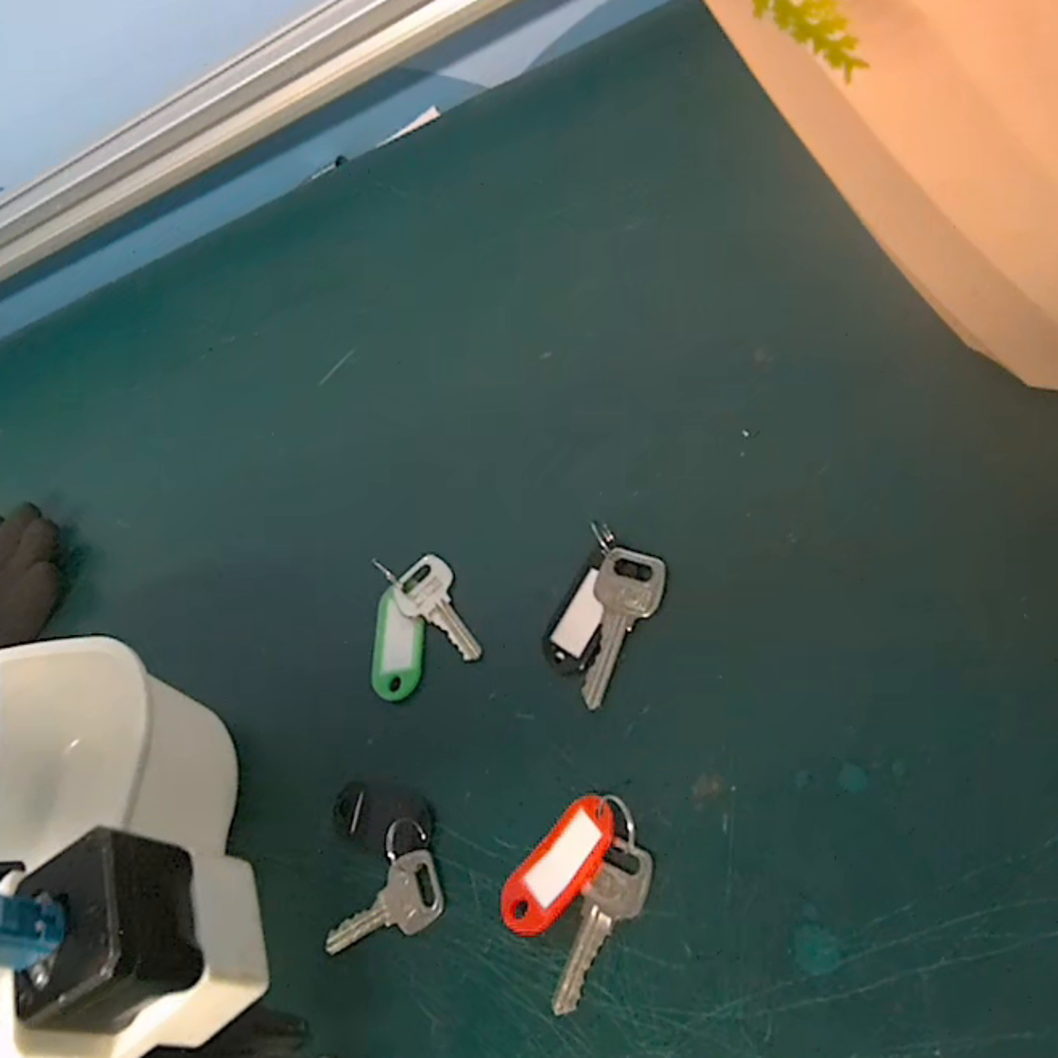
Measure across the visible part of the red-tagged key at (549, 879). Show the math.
Real size ≈ 5.1 cm
Opposite edges: (509, 927), (611, 809)
Apparent size = √((611 − 509)² + (927 − 809)²) = 156 px
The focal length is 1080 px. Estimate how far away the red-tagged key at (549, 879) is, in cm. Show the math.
Depth = focal length × real size / apparent size = 1080 × 5.1 / 156 = 35.3 cm
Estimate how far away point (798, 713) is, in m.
0.335
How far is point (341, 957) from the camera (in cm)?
39.8
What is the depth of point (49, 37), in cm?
60.5
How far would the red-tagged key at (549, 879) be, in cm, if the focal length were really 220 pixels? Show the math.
Depth = focal length × real size / apparent size = 220 × 5.1 / 156 = 7.2 cm
